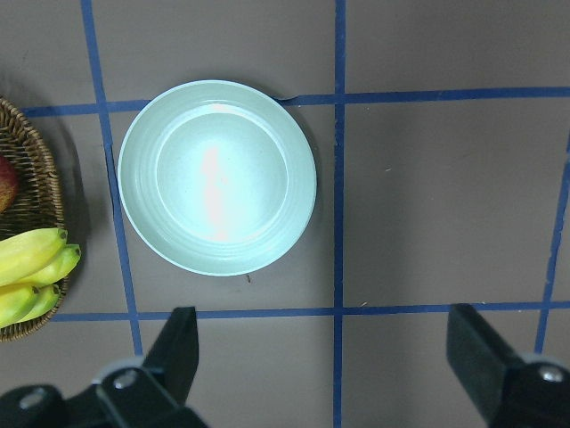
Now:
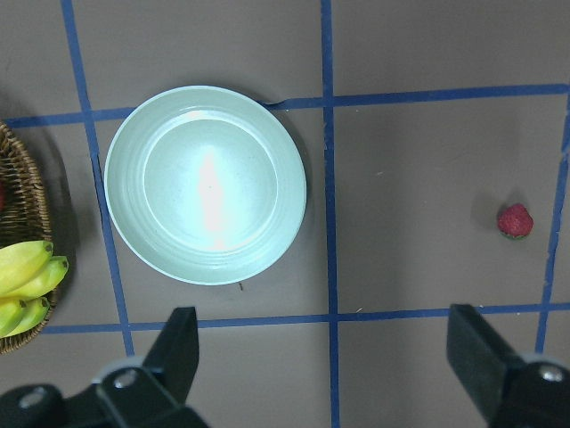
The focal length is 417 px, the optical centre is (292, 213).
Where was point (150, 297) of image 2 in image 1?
[159, 287]
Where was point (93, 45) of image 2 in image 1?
[109, 37]
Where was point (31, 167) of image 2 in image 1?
[46, 155]
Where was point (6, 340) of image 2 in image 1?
[16, 326]
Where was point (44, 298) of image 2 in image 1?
[55, 285]
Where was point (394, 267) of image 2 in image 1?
[399, 263]
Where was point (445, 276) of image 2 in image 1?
[449, 273]
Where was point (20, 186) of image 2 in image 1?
[34, 175]
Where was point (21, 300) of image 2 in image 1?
[34, 287]
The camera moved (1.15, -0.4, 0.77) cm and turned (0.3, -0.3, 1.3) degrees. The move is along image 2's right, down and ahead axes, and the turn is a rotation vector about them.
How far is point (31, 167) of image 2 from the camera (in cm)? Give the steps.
In image 1: (46, 155)
Lens distortion: small
Corrected for the turn = (46, 155) rotated by (-0.3, 0.3, -1.3) degrees = (48, 163)
Shift in x = 48 - 31 = 17 px
Pixels from centre = 48 - 292 = -244 px
Depth = (focal length · move right - pixels from centre · move ahead) / shift = (417 · 1.15 - (-244) · 0.77) / 17 = (479.55 - (-187.88)) / 17 = 667.43 / 17 = 39.3 cm
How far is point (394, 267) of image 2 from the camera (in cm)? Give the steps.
In image 1: (399, 263)
Lens distortion: small
Corrected for the turn = (399, 263) rotated by (-0.3, 0.3, -1.3) degrees = (403, 263)
Shift in x = 403 - 394 = 9 px, too small to triangulate
Depth by eye ≈ 45.3 cm
